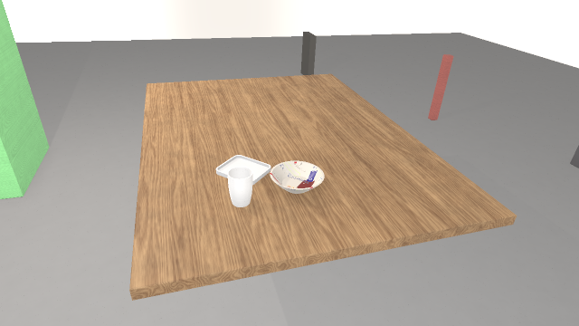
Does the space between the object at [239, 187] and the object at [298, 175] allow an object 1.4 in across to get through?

Yes.

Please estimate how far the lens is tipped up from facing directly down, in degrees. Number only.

60

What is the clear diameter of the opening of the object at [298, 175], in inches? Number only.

4.9

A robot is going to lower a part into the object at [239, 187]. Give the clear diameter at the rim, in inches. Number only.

2.0

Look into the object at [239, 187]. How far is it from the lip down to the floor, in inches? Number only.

2.9

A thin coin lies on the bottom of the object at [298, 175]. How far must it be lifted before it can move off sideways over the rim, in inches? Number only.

1.1

